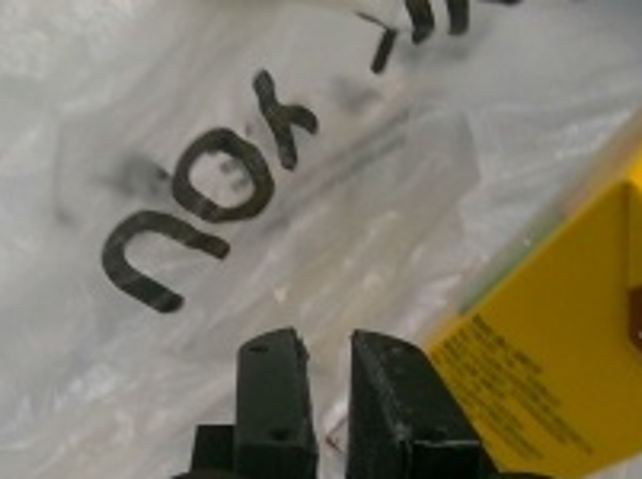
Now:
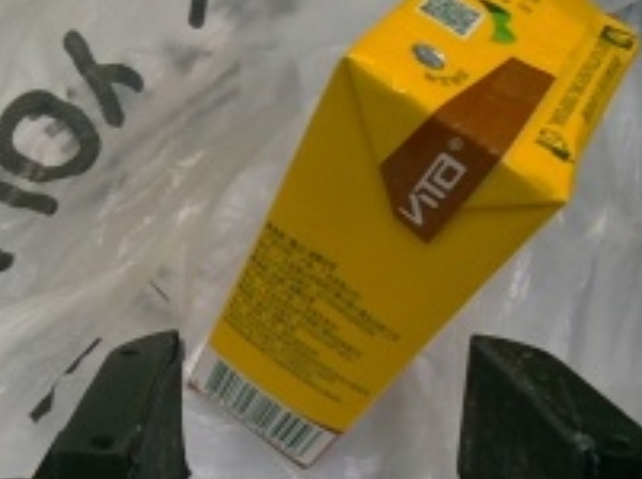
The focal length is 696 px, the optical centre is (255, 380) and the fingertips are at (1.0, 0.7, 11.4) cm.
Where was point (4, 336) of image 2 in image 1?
[177, 387]
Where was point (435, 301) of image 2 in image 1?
out of view
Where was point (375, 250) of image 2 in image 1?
[594, 366]
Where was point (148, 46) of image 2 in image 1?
[325, 87]
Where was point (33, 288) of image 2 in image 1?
[200, 335]
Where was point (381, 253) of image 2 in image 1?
[600, 370]
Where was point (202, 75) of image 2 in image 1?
[373, 120]
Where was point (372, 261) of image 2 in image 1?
[586, 375]
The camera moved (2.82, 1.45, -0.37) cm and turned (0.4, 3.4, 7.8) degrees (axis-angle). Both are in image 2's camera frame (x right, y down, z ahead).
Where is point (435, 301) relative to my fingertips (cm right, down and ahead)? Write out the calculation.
In image 1: out of view, so can't triangulate
Depth by eye ≈ 12.5 cm
Right of the camera = (x - centre x) * depth / focal length = (435 - 255) * 12.5 / 696 = 3.2 cm
Down from the camera = (y - centre y) * depth / focal length = (301 - 380) * 12.5 / 696 = -1.4 cm
Offset = (right, down, depth) - fingertips = (3.2, -1.4, 12.5) - (1.0, 0.7, 11.4) = (2.2, -2.1, 1.1) cm
Between the fingers? no
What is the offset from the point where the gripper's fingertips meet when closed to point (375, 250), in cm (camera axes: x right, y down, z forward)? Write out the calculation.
In image 1: (594, 366)
Lens distortion: small
Without the rotation = (594, 366) rotated by (-0.4, -3.4, -7.8) degrees = (540, 329)
Shift in x = 540 - 375 = 165 px
Pixels from centre = 540 - 255 = 285 px
Depth = (focal length * move right - pixels from centre * move ahead) / shift = (696 * 2.82 - 285 * (-0.37)) / 165 = (1962.72 - (-105.45)) / 165 = 2068.17 / 165 = 12.5 cm
Right of the camera = (x - centre x) * depth / focal length = (375 - 255) * 12.5 / 696 = 2.2 cm
Down from the camera = (y - centre y) * depth / focal length = (250 - 380) * 12.5 / 696 = -2.3 cm
Offset = (right, down, depth) - fingertips = (2.2, -2.3, 12.5) - (1.0, 0.7, 11.4) = (1.2, -3.0, 1.1) cm
Between the fingers? no
